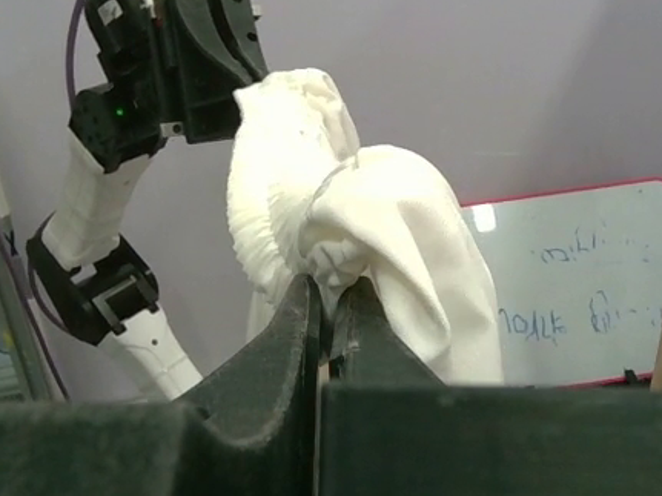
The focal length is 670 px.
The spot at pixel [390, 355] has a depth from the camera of 9.4 cm.
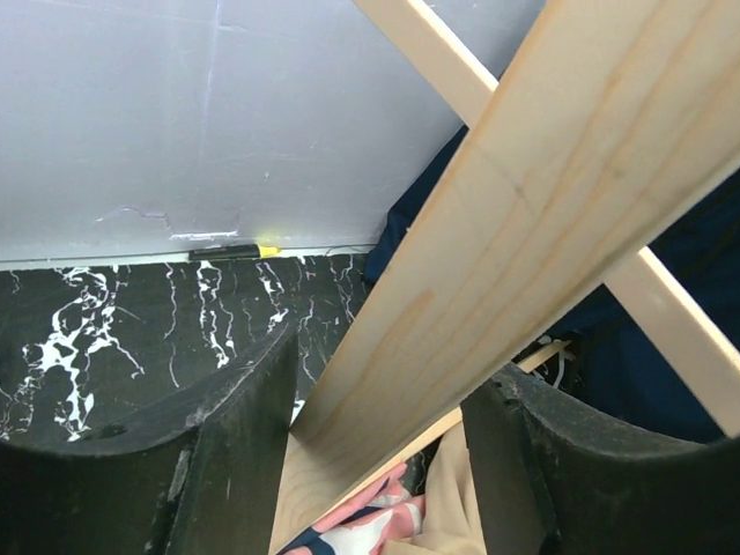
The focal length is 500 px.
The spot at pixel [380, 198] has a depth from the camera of 58.8 cm.
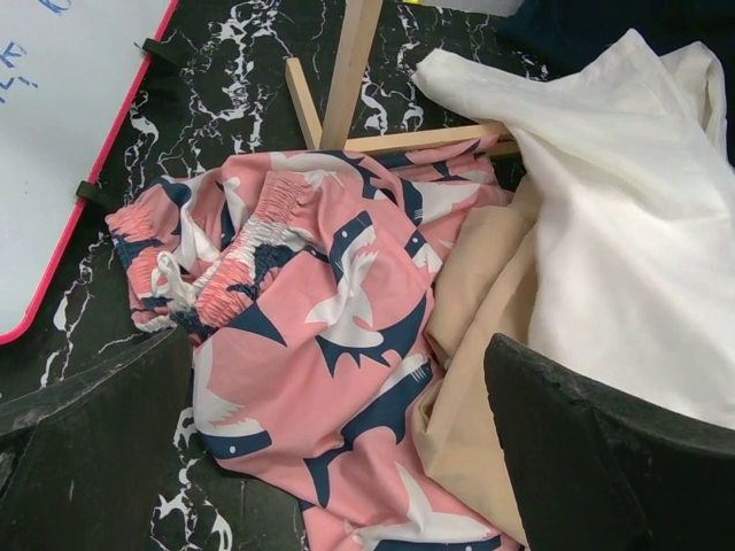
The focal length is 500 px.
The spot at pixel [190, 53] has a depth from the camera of 49.0 cm.
